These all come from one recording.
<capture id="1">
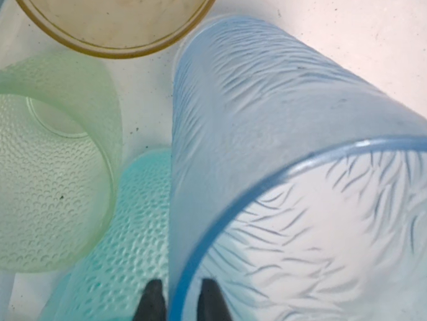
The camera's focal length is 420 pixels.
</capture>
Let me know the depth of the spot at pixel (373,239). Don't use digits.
Fourteen centimetres.
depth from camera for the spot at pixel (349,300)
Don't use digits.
Fourteen centimetres.
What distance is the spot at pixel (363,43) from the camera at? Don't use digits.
Twenty-two centimetres.
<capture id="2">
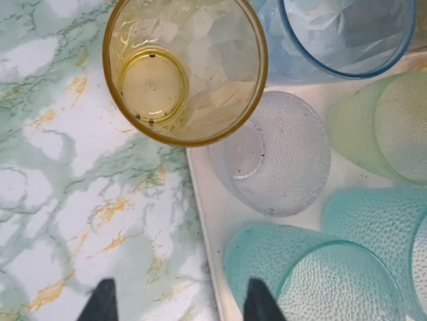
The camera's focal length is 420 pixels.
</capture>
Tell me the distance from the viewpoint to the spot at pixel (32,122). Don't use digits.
Thirty-one centimetres.
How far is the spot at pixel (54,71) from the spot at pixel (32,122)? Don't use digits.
Four centimetres.
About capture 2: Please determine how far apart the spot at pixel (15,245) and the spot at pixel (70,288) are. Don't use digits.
Five centimetres.
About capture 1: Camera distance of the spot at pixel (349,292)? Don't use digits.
Fourteen centimetres.
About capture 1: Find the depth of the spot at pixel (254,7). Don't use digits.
Twenty centimetres.
